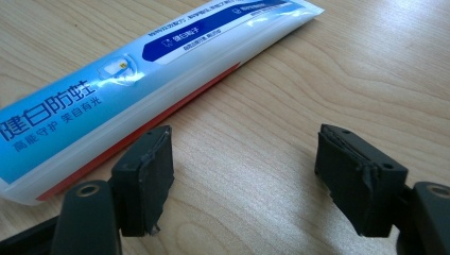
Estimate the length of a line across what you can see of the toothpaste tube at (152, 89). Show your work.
Actual span ≈ 3.6 cm
Edges: (126, 45), (168, 114)
Span in pixels = √((168 - 126)² + (114 - 45)²) = 81 px
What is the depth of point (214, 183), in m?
0.10
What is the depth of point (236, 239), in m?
0.09
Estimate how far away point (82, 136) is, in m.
0.09
